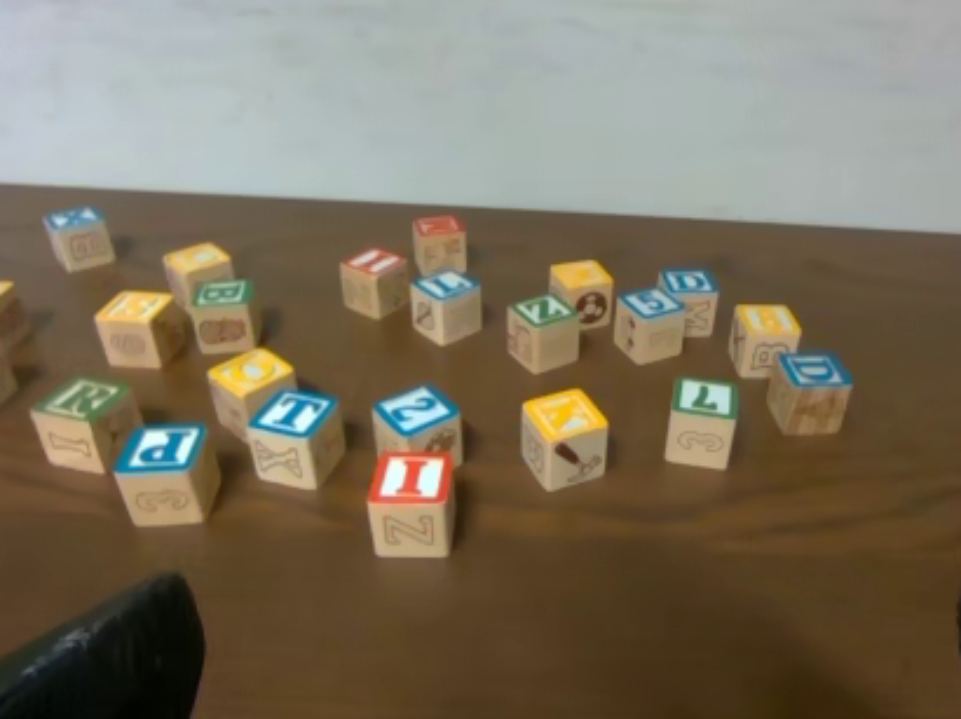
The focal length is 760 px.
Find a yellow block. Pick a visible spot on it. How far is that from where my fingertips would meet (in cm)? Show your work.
Where the fingertips would meet: pixel (570, 639), depth ≈ 9.5 cm
Yellow block: pixel (566, 418), depth ≈ 33.5 cm
Ahead = object depth − fingertip depth = 33.5 − 9.5 = 24.0 cm
Right of the fingertips ≈ -0.2 cm
Down from the fingertips ≈ -0.9 cm
Straight-line distance = √(ahead² + right² + down²) = √(24.0² + (-0.2)² + (-0.9)²) = 24.0 cm
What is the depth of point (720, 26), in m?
0.530
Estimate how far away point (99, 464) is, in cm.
33.1
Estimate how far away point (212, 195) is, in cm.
60.2
